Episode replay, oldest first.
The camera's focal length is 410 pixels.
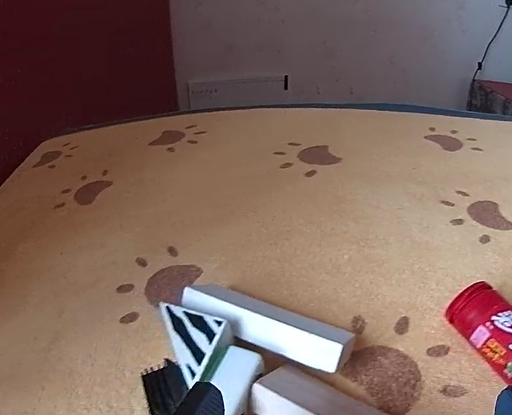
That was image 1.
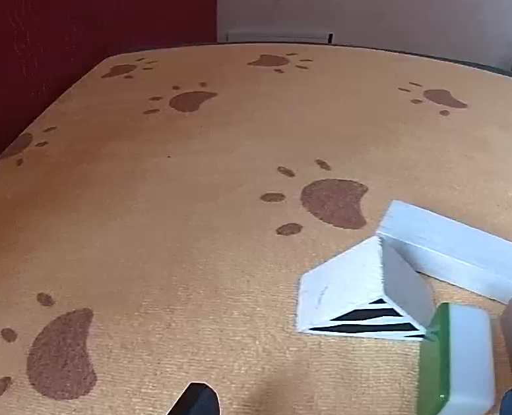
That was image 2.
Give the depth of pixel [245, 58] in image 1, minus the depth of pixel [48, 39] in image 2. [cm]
117.0 cm.

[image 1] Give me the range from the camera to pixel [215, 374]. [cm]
Approximately 16.4 cm.

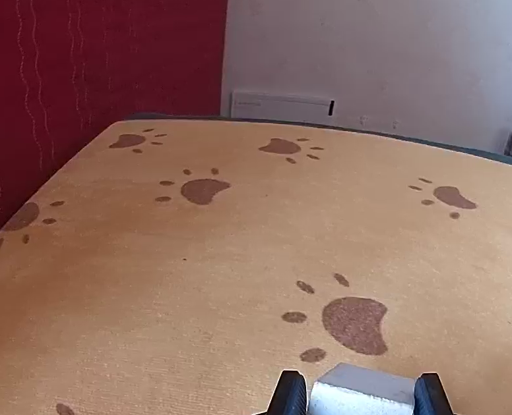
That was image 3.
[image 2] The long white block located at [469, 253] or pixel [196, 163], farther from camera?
Pixel [196, 163].

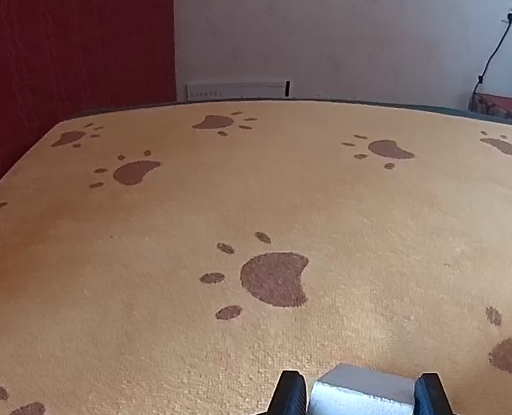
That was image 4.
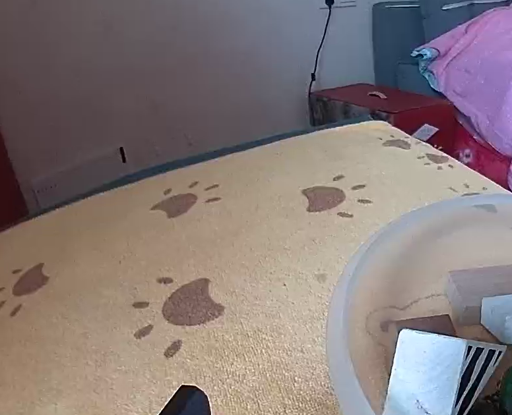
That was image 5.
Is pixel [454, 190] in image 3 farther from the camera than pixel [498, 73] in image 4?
No.

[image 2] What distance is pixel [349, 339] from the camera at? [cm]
Approximately 14.7 cm.

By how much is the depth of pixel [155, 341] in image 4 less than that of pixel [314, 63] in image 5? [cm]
140.1 cm.

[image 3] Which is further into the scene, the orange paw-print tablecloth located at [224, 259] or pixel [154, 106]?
Pixel [154, 106].

